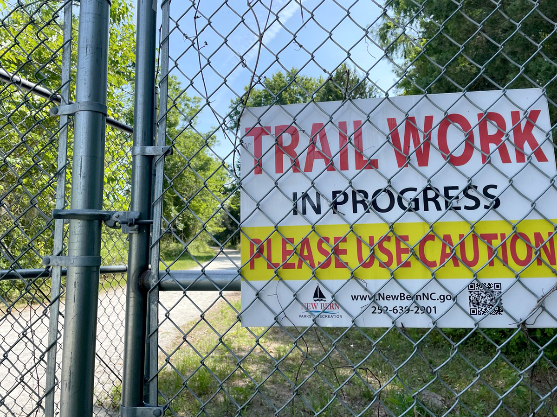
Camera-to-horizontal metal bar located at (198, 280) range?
92.2 cm, roughly.
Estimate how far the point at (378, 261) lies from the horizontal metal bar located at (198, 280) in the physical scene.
Looks like 37.5 cm.
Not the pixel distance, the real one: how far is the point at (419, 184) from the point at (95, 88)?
That's roughly 69.6 cm.
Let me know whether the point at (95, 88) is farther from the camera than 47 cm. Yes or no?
Yes
